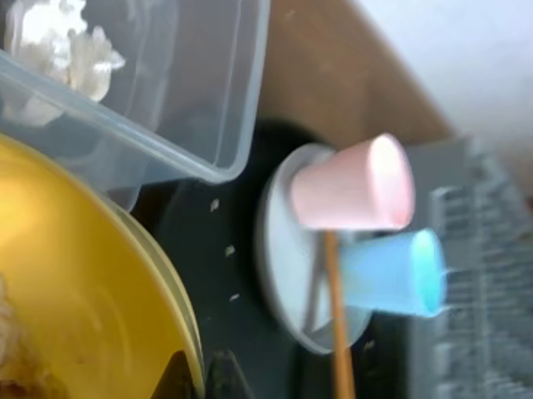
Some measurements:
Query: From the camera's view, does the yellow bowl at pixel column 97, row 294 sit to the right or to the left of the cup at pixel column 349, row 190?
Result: left
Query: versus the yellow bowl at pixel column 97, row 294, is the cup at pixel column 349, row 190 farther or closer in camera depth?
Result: farther
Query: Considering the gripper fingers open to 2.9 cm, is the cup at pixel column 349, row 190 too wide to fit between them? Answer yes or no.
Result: yes
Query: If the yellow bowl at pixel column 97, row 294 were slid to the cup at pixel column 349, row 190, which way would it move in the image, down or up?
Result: up
